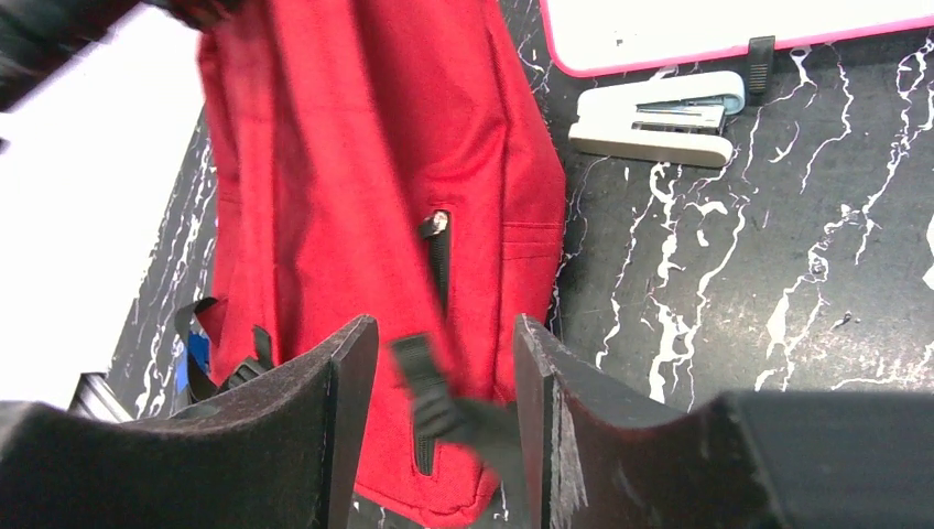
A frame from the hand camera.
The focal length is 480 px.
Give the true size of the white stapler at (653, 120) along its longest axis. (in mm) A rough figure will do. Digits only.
91

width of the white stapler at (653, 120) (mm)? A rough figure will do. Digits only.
51

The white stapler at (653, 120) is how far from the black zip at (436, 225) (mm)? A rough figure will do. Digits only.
157

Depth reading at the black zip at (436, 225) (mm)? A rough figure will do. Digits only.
284

